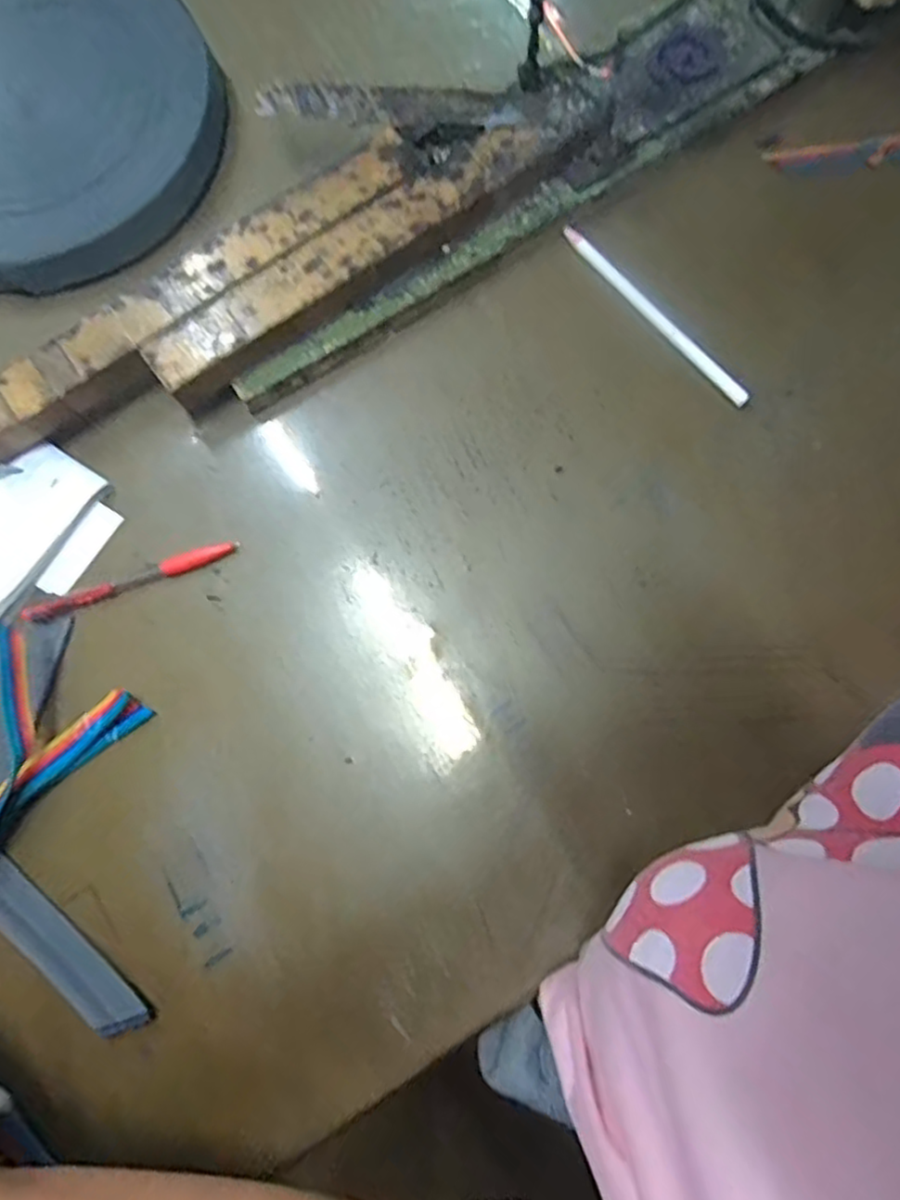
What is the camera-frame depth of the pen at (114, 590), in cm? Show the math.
Edges: (21, 620), (238, 546)
Physical size parallel to the image plane: about 14.1 cm
Size in the image = sqrt((238 - 21)^2 + (620 - 546)^2) = 229 px
Focal length: about 660 px
Depth = focal length * physical size / size in the image = 660 * 14.1 / 229 = 40.6 cm
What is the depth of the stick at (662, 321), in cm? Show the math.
Edges: (562, 230), (746, 405)
Physical size parallel to the image plane: about 16.4 cm
Size in the image = sqrt((746 - 562)^2 + (405 - 230)^2) = 254 px
Depth = focal length * physical size / size in the image = 660 * 16.4 / 254 = 42.6 cm
